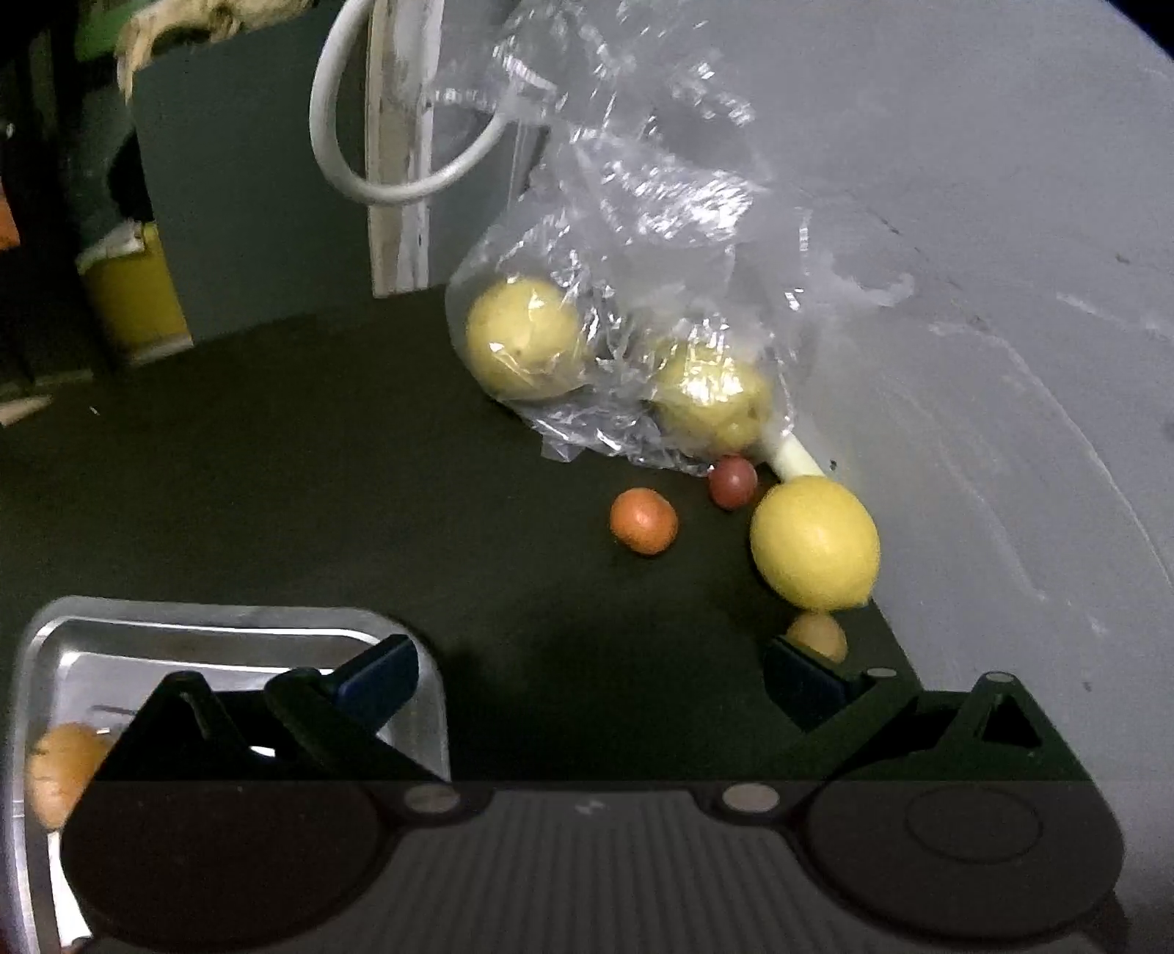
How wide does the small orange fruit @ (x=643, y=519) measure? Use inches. 1.2
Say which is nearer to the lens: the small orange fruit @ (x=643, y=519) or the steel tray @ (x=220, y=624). steel tray
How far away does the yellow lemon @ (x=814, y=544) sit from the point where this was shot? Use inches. 8.1
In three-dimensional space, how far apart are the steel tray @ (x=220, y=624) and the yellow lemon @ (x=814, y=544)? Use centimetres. 23.3
